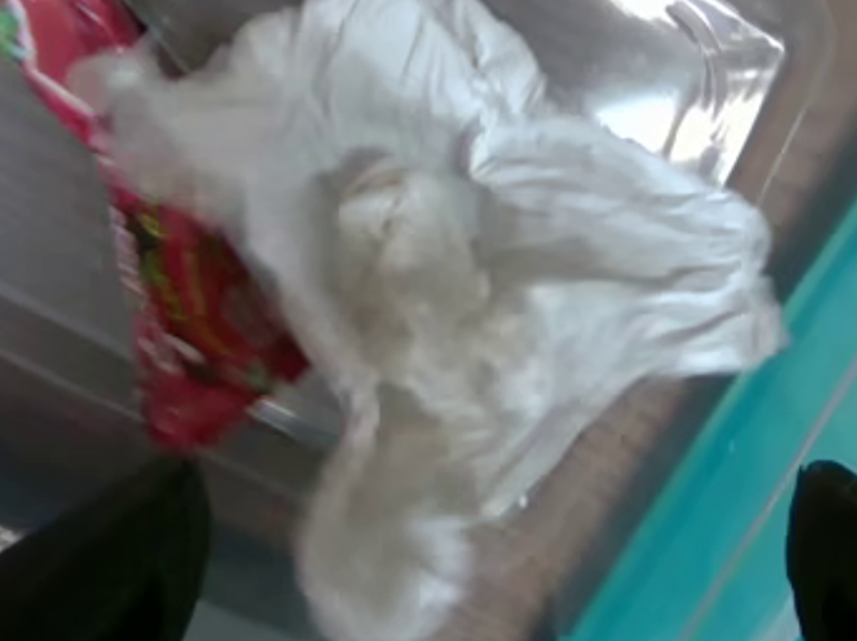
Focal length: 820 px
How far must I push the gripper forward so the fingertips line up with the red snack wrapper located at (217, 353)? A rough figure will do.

6 centimeters

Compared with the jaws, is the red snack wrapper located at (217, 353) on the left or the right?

left

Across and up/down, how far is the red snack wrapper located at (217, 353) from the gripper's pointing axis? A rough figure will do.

left by 6 centimeters, down by 3 centimeters

